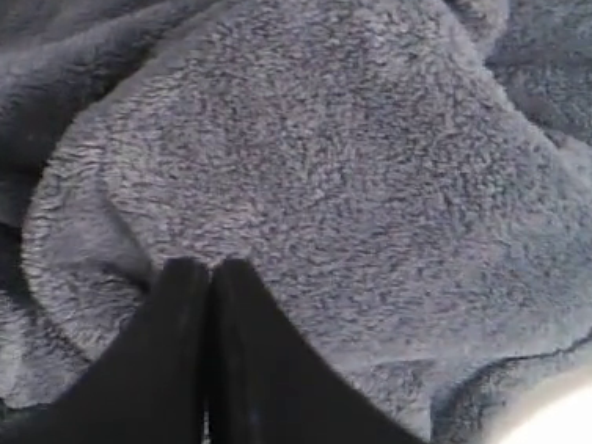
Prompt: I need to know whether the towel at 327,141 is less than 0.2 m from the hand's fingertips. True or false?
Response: True.

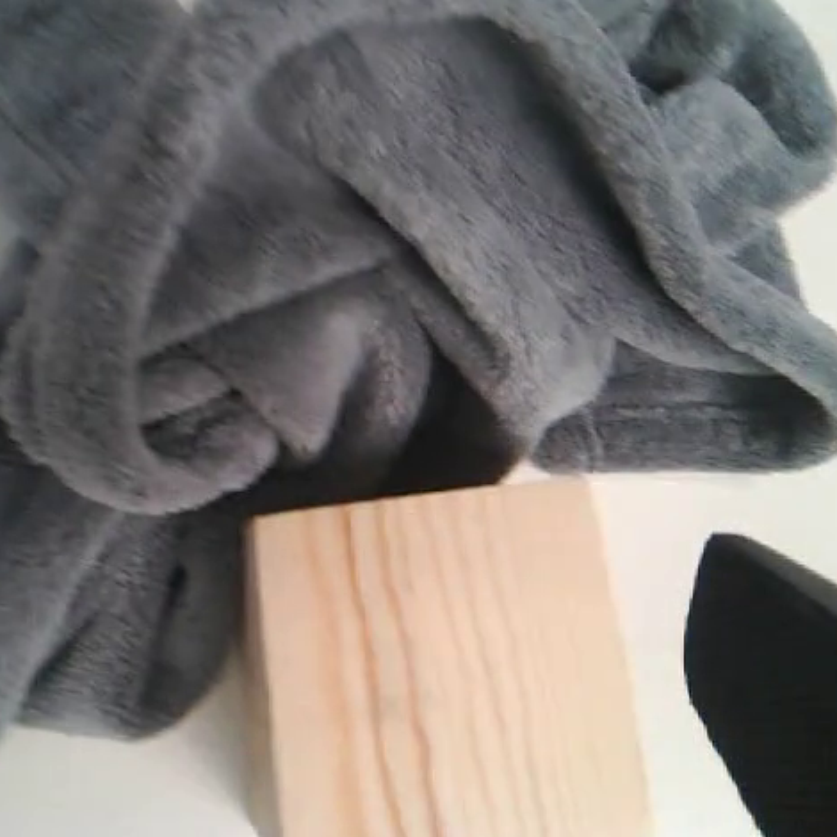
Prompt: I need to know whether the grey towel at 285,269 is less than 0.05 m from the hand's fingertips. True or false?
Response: False.

